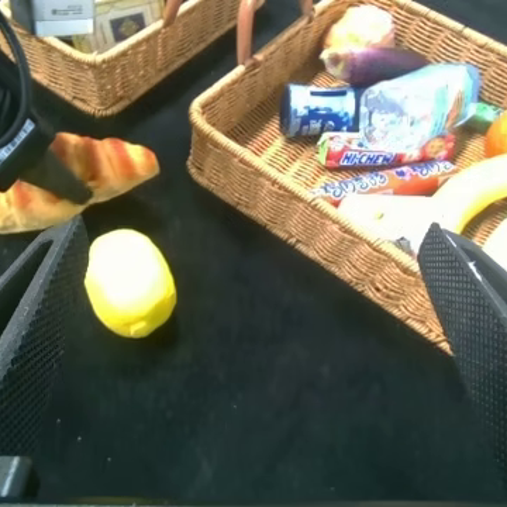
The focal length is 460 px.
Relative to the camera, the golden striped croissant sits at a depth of 0.354 meters.
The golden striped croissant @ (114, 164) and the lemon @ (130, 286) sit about 0.104 meters from each other.
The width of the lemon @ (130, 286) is 0.059 meters.
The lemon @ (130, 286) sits 0.309 meters from the camera.
